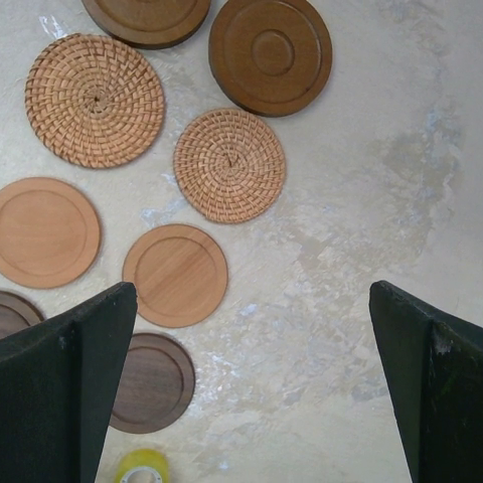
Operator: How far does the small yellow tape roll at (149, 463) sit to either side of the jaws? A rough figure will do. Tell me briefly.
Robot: 9 cm left, approximately.
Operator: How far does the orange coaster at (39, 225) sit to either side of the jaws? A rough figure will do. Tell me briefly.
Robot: 17 cm left, approximately.
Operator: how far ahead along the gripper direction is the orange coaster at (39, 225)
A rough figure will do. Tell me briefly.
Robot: 13 cm from the fingertips.
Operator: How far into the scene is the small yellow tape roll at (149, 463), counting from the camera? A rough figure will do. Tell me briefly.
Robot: Roughly 34 cm.
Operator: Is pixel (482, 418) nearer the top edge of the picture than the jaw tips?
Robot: No.
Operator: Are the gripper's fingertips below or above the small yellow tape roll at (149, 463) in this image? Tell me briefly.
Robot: The gripper's fingertips appear above the small yellow tape roll at (149, 463) in the image.
